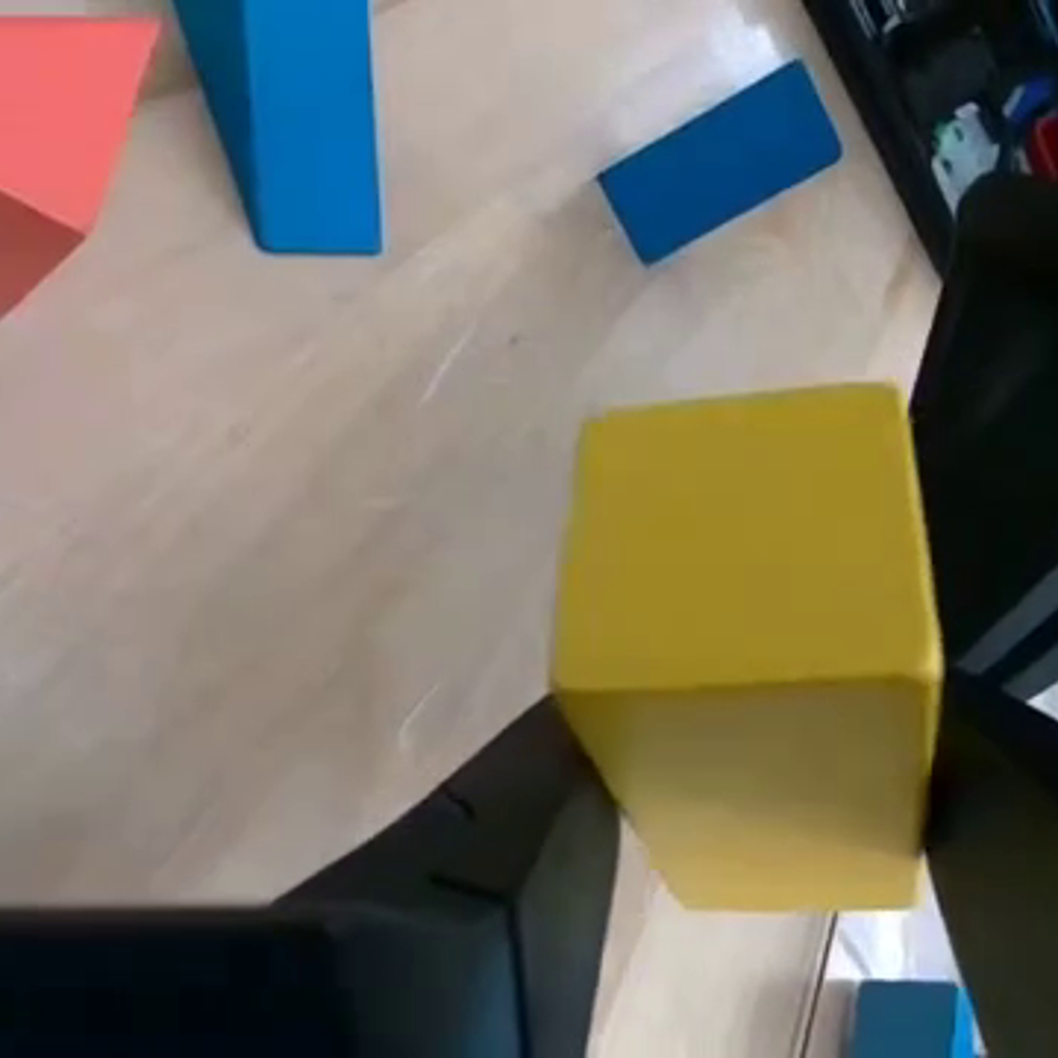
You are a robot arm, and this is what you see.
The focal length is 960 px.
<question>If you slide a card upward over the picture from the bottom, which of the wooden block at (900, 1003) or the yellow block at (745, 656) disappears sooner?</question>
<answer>The wooden block.</answer>
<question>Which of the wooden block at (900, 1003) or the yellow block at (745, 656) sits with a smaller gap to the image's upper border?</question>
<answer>The yellow block.</answer>
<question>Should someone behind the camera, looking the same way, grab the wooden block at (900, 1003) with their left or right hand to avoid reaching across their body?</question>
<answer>Right.</answer>
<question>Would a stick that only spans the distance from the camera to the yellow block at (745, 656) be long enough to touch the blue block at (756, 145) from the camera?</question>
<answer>No.</answer>
